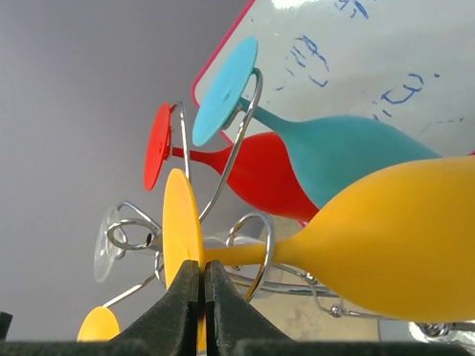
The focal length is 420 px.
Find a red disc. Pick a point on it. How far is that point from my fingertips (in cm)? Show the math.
Where the fingertips would meet: pixel (202, 267), depth ~ 15.0 cm
Red disc: pixel (158, 151), depth ~ 34.4 cm
Ahead = object depth - fingertip depth = 34.4 - 15.0 = 19.4 cm
Right of the fingertips ~ -3.8 cm
Down from the fingertips ~ -7.6 cm
Distance = sqrt(ahead**2 + right**2 + down**2) = sqrt(19.4**2 + (-3.8)**2 + (-7.6)**2) = 21.2 cm
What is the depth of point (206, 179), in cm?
75.4
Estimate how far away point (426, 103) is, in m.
0.431
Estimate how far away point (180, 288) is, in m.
0.112
